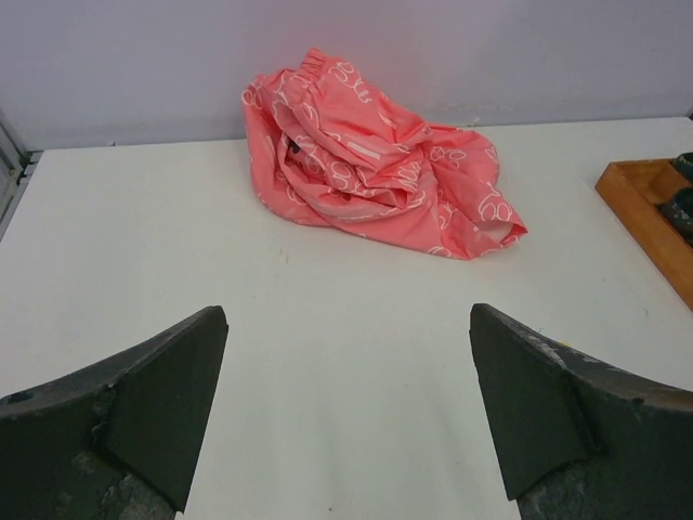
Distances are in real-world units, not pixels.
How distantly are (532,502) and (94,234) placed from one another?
55.2 centimetres

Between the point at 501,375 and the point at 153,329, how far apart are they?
1.325 ft

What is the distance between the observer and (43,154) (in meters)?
0.604

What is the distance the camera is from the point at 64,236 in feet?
1.657

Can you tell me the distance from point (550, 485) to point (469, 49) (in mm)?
668

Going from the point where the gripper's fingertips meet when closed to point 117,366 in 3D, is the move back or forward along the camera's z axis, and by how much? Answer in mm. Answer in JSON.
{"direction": "back", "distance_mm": 59}

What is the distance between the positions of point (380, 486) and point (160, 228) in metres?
0.388

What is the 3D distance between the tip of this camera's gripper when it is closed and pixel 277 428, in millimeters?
271

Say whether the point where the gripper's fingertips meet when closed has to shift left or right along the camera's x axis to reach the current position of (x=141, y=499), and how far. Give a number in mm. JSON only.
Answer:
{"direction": "left", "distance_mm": 42}

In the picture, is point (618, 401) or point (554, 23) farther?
point (554, 23)

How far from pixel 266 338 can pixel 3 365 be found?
0.817 feet

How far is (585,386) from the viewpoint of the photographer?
7.8cm

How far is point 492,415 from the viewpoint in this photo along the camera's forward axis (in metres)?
0.126

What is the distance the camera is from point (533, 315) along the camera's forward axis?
0.472 meters

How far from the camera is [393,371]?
419 millimetres

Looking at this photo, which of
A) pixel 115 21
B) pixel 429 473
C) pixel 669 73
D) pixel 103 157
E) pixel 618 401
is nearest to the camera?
pixel 618 401

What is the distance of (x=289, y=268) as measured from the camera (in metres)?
0.494

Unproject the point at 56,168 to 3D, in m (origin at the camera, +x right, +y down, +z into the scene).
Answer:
(-0.414, -0.127, 0.584)

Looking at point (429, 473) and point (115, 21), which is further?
point (115, 21)

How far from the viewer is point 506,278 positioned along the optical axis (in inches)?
19.84

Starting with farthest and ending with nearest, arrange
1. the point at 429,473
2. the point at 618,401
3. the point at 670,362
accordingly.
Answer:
the point at 670,362, the point at 429,473, the point at 618,401

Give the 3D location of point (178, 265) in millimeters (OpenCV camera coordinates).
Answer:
(-202, 8, 487)

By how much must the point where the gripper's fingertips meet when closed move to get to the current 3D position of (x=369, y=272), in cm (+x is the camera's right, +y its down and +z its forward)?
(2.2, -0.4, 34.9)

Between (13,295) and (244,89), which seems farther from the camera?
(244,89)

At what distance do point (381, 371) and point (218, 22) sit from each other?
48.3 cm

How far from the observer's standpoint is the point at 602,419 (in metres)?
0.071

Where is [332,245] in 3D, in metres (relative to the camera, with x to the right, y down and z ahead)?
(-0.025, -0.017, 0.522)
